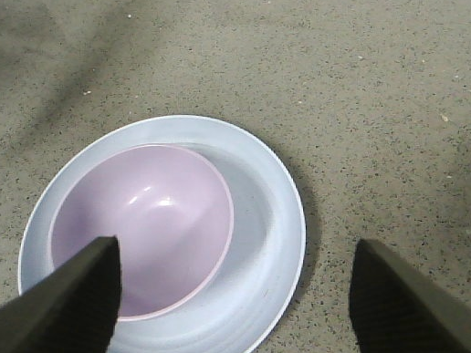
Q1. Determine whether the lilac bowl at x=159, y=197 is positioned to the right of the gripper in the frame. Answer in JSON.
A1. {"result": false}

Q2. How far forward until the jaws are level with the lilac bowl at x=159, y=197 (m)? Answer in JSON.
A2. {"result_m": 0.244}

